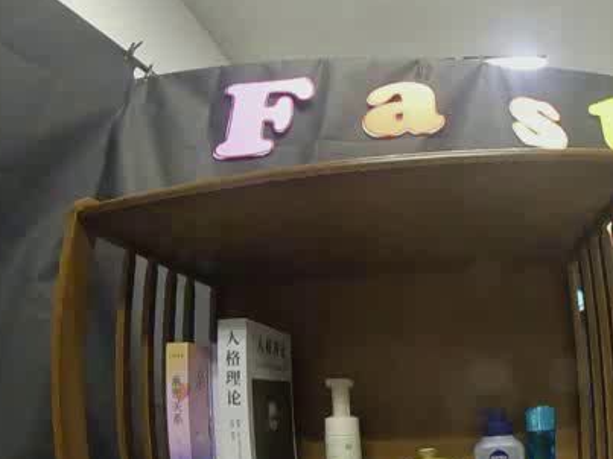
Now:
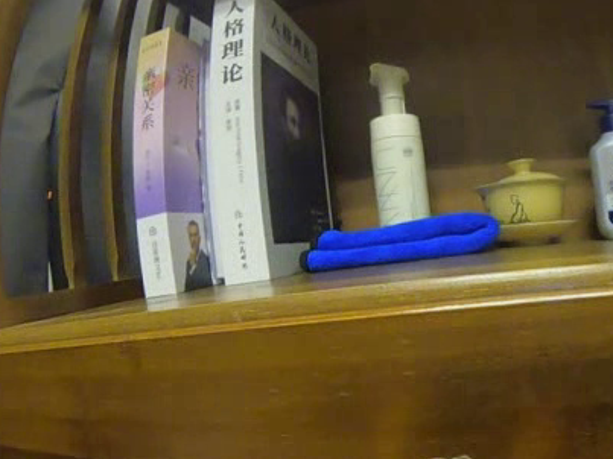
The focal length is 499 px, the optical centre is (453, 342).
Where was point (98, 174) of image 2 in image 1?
[141, 427]
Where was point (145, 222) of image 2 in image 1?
out of view
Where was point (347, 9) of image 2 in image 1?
[316, 292]
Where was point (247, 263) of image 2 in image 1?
out of view
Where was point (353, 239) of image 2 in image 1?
out of view
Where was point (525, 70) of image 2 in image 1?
[442, 363]
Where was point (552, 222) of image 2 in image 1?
out of view
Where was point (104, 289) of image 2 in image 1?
out of view
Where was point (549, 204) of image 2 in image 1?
out of view
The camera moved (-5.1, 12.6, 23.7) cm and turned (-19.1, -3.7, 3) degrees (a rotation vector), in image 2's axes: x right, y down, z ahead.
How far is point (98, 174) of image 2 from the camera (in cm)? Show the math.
In image 1: (141, 427)
Lens distortion: too large to triangulate
Depth by eye ≈ 29.4 cm
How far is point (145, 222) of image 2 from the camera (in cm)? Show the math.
In image 1: out of view, so can't triangulate
Depth by eye ≈ 29.1 cm
